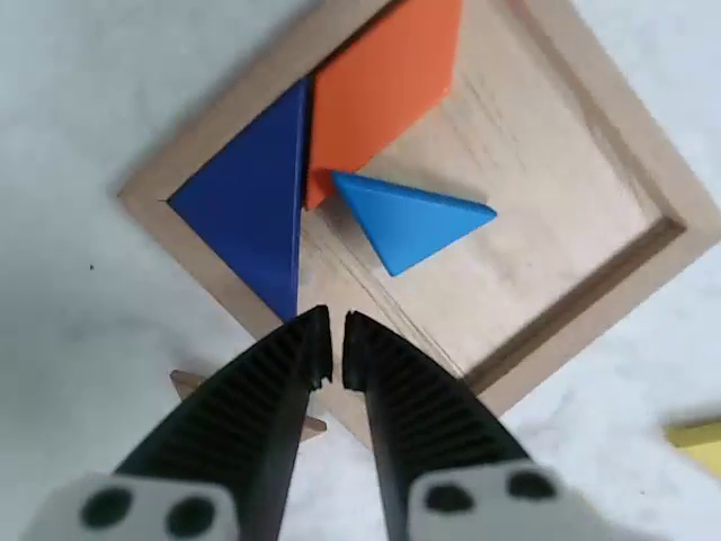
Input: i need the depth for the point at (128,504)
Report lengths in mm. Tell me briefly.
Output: The point at (128,504) sits 72 mm from the camera.
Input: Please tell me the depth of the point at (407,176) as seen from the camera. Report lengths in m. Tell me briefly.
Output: The point at (407,176) has a depth from the camera of 0.148 m.
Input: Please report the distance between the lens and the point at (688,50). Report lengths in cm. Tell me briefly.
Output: Relative to the camera, the point at (688,50) sits at a depth of 14.6 cm.
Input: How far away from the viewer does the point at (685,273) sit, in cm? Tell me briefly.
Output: Measured from the camera, the point at (685,273) is 15.7 cm away.
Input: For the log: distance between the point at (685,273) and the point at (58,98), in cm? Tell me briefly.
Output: The straight-line distance between the point at (685,273) and the point at (58,98) is 18.8 cm.
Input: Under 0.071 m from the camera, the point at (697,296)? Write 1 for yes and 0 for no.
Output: 0
